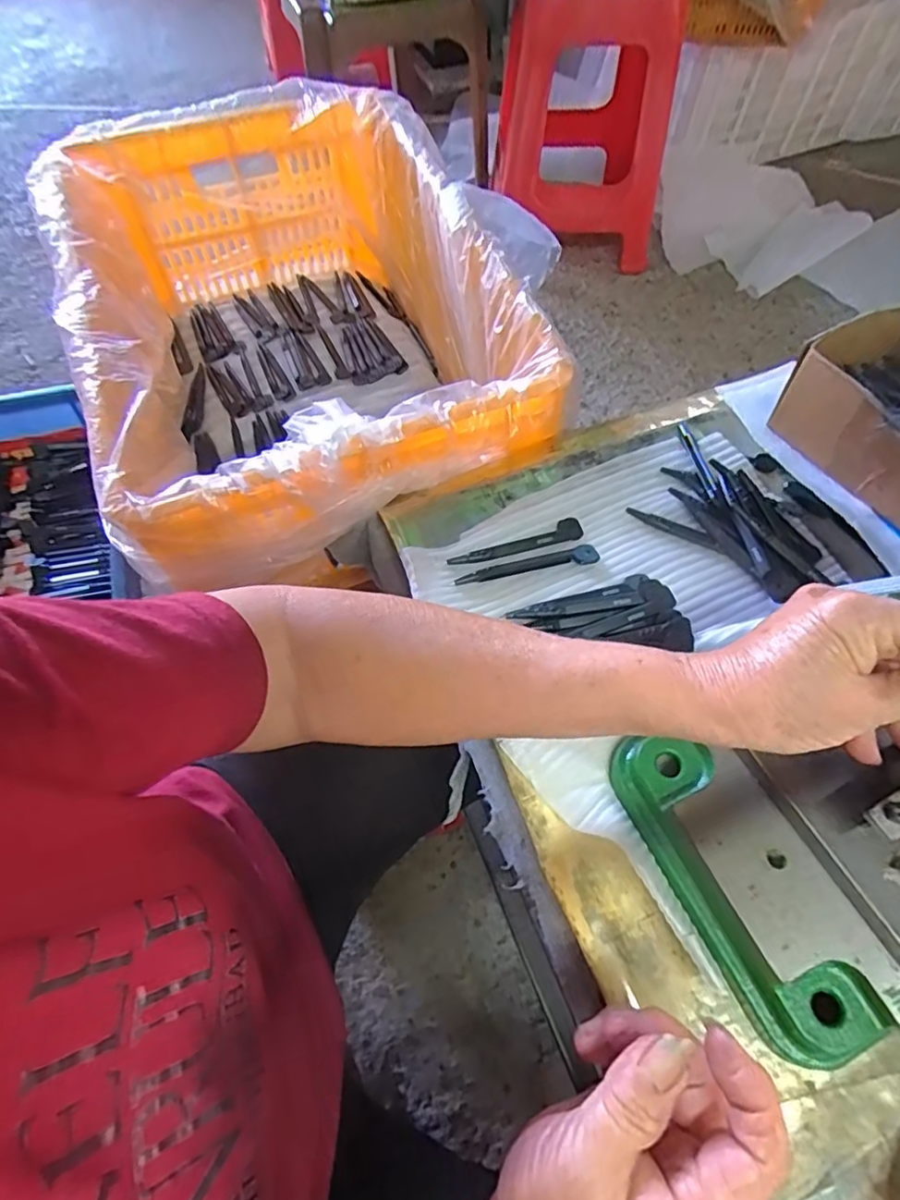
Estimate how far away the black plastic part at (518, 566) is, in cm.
40.8
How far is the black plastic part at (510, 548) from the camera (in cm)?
41.8
